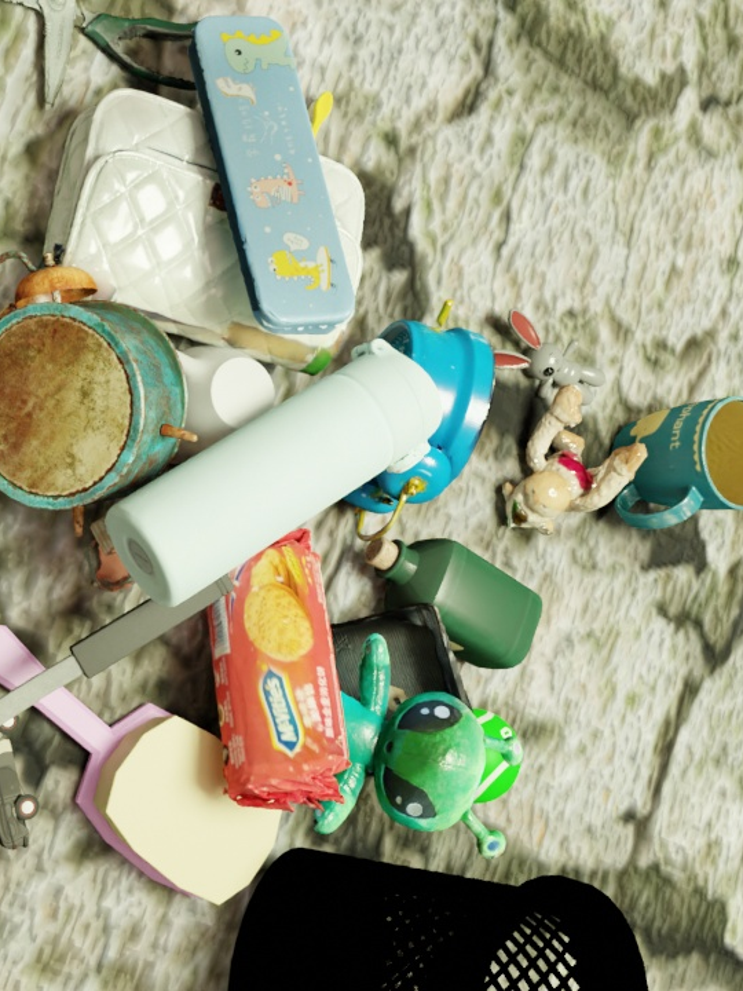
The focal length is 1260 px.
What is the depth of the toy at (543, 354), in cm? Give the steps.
Opposite edges: (509, 316), (603, 386)
Real size ~ 8.8 cm
Apparent size = sqrt((603 - 509)**2 + (386 - 316)**2) = 117 px
Depth = focal length * real size / apparent size = 1260 * 8.8 / 117 = 94.8 cm
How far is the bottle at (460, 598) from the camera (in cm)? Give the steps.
Opposite edges: (370, 543), (530, 648)
Real size ~ 13.3 cm
Apparent size = sqrt((530 - 370)**2 + (648 - 543)**2) = 191 px
Depth = focal length * real size / apparent size = 1260 * 13.3 / 191 = 87.7 cm
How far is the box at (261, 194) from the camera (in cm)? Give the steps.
Opposite edges: (231, 15), (311, 335)
Real size ~ 19.5 cm
Apparent size = sqrt((311 - 231)**2 + (335 - 15)**2) = 330 px
Depth = focal length * real size / apparent size = 1260 * 19.5 / 330 = 74.5 cm
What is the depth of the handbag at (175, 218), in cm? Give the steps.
Opposite edges: (57, 173), (358, 285)
Real size ~ 20.0 cm
Apparent size = sqrt((358 - 57)**2 + (285 - 173)**2) = 321 px
Depth = focal length * real size / apparent size = 1260 * 20.0 / 321 = 78.5 cm
